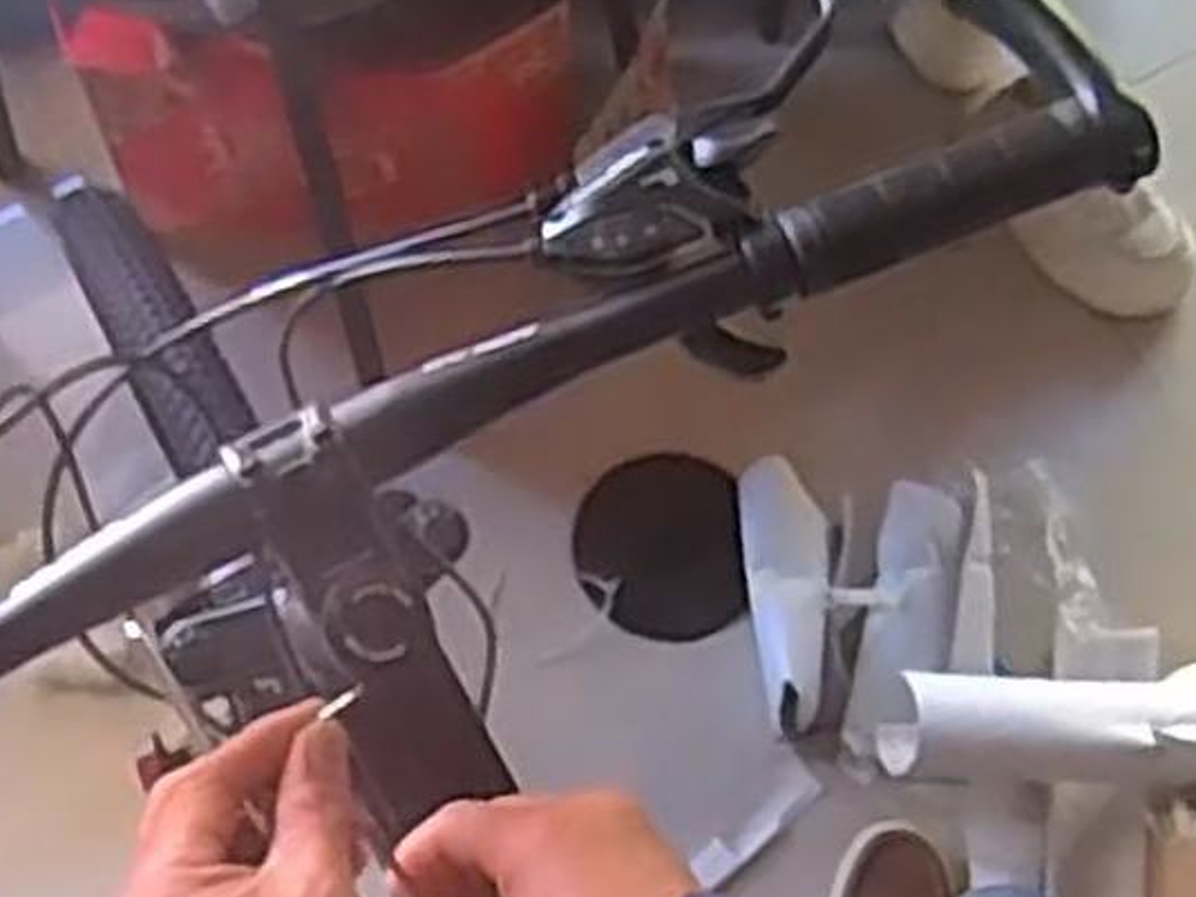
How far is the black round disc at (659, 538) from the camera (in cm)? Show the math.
Edge pixels: (658, 454), (658, 645)
Physical size: about 16.6 cm
Size in pixels = 645 - 454 = 191 px
Focal length: about 1720 px
Depth = focal length * physical size / size in pixels = 1720 * 16.6 / 191 = 149.5 cm
